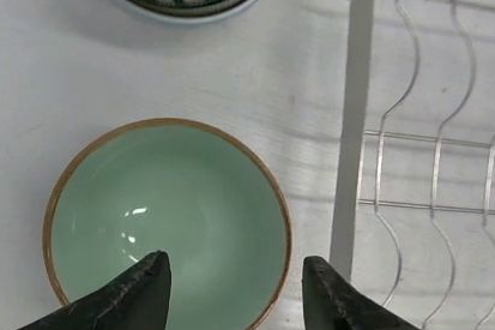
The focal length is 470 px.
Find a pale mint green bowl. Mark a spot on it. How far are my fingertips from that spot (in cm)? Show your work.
Where the fingertips would meet: pixel (234, 266), depth ≈ 14.9 cm
Pale mint green bowl: pixel (173, 185), depth ≈ 26.7 cm
Forward = object depth - fingertip depth = 26.7 - 14.9 = 11.8 cm
Right of the fingertips ≈ -3.9 cm
Down from the fingertips ≈ -3.3 cm
Straight-line distance = sqrt(forward^2 + right^2 + down^2) = sqrt(11.8^2 + (-3.9)^2 + (-3.3)^2) = 12.9 cm
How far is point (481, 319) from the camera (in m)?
0.356
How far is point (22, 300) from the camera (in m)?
0.286
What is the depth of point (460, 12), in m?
0.331
